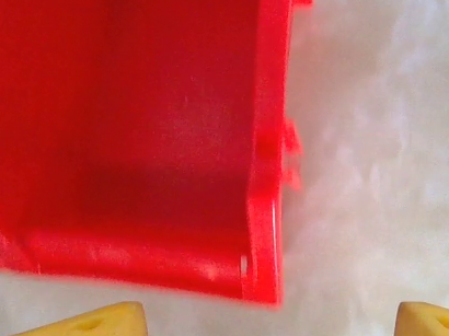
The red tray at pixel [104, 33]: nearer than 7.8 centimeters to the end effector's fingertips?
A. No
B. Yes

A. No

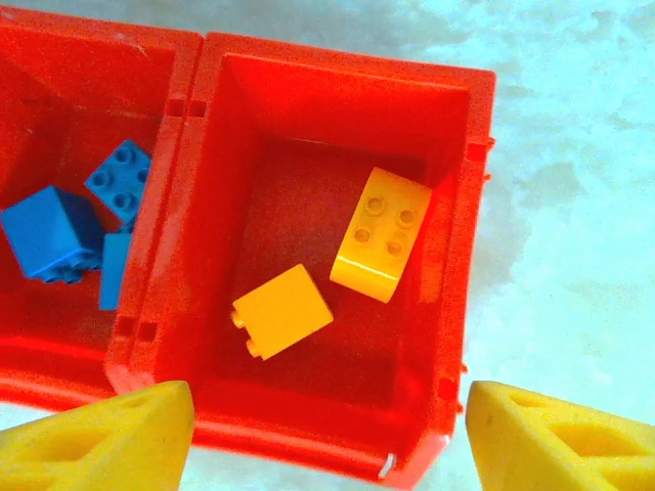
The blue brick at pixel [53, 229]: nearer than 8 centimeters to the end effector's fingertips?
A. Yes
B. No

B. No

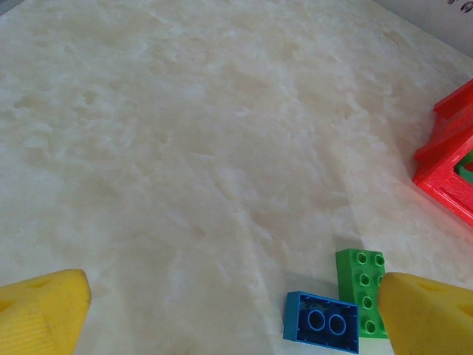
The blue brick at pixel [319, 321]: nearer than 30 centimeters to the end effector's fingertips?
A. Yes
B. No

A. Yes

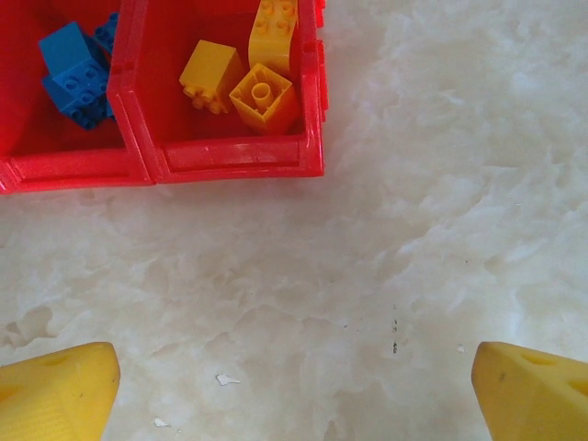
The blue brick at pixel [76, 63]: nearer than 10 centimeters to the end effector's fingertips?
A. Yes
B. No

B. No

